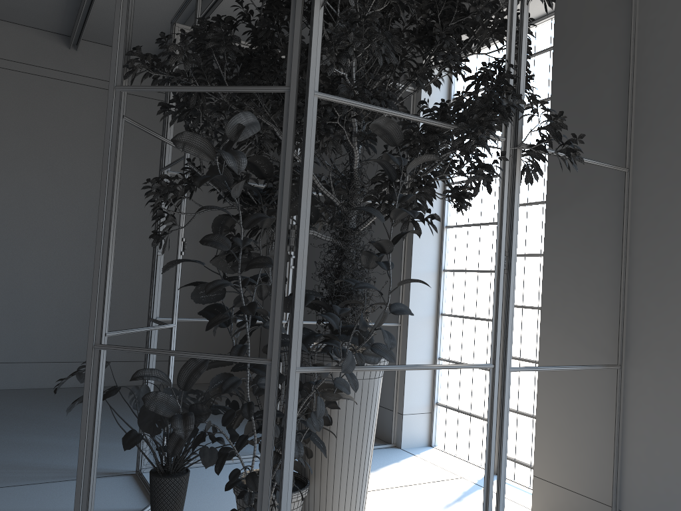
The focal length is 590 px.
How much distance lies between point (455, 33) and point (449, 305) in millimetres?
2836

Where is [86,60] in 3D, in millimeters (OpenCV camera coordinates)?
(-3188, -2447, 7392)

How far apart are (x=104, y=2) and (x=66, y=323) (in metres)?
3.76

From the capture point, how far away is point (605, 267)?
352 centimetres

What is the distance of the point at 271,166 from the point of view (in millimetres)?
3353

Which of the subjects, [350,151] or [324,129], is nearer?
[324,129]

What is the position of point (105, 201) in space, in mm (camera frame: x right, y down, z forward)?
(-992, -226, 2489)

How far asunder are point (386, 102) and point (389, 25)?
21.7 inches

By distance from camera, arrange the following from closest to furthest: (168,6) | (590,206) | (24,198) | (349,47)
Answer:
(349,47), (590,206), (168,6), (24,198)

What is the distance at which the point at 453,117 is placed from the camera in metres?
3.66

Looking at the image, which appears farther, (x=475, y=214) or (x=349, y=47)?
(x=475, y=214)

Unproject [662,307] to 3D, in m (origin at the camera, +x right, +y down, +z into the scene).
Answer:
(1.75, 0.28, 3.20)

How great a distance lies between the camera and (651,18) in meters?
3.39

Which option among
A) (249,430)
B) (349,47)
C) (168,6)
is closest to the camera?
(349,47)

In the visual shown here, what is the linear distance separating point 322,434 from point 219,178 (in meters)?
1.71

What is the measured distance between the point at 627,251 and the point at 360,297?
156 cm

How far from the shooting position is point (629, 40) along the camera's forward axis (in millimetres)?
3504

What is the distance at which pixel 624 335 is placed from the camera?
3.37 metres

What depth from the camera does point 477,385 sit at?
5167 mm

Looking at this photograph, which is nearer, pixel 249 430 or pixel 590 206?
pixel 249 430

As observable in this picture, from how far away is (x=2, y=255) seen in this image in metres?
6.92

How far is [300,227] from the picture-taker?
7.71 ft

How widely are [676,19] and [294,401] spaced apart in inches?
115
